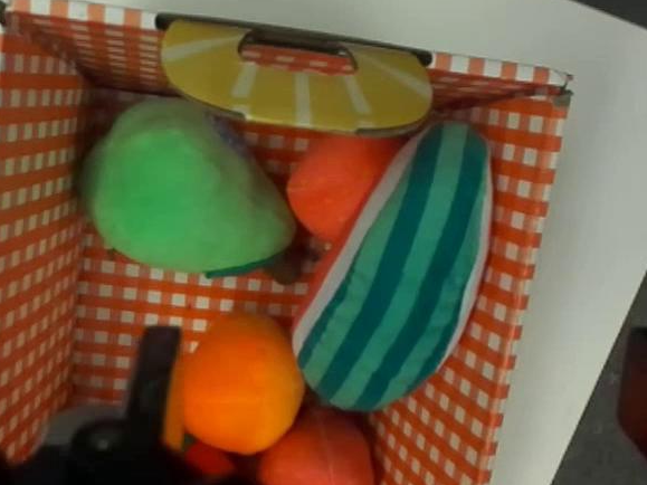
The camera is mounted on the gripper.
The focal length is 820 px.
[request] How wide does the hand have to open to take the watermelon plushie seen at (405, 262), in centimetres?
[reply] I'd put it at 4.7 cm.
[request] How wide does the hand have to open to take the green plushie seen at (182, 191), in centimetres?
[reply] I'd put it at 6.2 cm.
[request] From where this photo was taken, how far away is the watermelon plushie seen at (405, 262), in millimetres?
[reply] The watermelon plushie seen at (405, 262) sits about 267 mm away.
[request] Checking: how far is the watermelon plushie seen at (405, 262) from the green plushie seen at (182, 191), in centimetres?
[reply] ~8.1 cm
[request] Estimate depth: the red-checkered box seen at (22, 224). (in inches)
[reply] The camera is 10.9 in from the red-checkered box seen at (22, 224).
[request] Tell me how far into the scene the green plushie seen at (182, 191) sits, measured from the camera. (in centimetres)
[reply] Roughly 28.8 cm from the viewpoint.
